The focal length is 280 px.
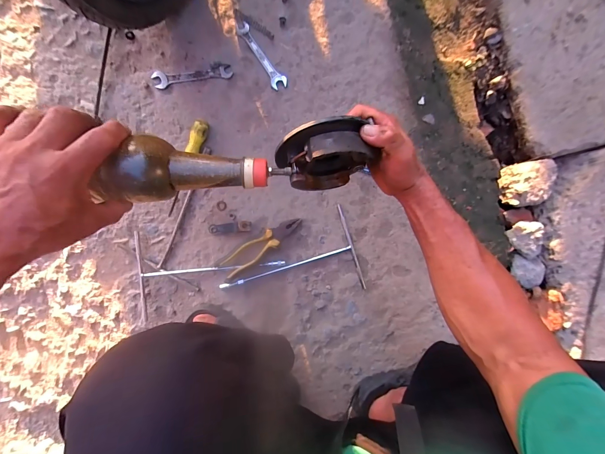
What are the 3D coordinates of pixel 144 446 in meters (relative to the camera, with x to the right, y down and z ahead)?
(-0.122, 0.170, 0.216)

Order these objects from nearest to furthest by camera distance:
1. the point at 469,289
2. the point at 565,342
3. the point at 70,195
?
the point at 70,195, the point at 469,289, the point at 565,342

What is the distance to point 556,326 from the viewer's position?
2.028 ft

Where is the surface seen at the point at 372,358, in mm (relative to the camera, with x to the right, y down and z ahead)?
(151, 286, 604)

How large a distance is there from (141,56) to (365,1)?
0.484 meters

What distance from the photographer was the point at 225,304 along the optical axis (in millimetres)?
589

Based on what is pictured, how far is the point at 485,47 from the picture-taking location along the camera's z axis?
0.624m

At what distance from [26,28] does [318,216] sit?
2.312 ft

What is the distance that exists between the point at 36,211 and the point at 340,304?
0.512 metres

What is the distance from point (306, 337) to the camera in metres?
0.598

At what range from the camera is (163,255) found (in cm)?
57.2

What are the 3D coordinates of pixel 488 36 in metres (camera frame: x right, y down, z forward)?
(0.414, -0.425, 0.620)

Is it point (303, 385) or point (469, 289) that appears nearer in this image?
point (469, 289)

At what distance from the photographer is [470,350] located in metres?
0.329

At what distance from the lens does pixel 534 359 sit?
274 millimetres

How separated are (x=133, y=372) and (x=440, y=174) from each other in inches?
24.61

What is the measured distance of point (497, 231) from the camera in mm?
603

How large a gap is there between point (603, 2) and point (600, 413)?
2.847ft

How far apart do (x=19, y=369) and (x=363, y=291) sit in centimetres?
74.4

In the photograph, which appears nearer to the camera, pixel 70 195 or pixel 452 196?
pixel 70 195

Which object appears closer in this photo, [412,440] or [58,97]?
[412,440]

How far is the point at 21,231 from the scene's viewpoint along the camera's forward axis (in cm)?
21.7

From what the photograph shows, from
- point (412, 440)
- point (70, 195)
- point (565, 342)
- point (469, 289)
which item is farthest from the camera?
point (565, 342)
